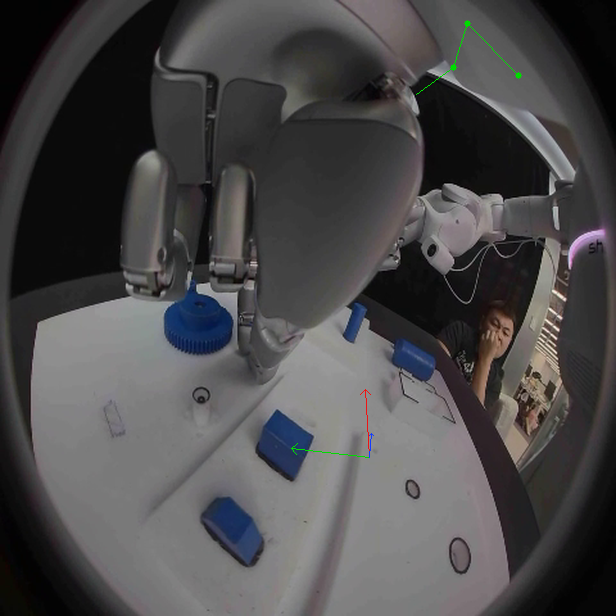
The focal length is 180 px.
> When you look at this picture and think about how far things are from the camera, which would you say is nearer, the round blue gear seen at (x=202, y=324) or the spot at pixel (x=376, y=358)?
round blue gear seen at (x=202, y=324)
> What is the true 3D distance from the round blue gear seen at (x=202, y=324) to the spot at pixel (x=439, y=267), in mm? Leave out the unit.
340
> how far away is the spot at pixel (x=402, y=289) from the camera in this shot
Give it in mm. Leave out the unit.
1049
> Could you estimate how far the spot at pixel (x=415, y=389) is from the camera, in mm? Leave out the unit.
151
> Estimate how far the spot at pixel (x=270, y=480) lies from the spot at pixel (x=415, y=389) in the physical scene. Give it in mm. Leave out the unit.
158
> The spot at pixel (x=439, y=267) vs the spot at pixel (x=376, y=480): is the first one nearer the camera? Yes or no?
no
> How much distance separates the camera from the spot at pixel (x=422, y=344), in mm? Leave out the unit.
408
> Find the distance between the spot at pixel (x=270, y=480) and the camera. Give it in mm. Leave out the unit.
61
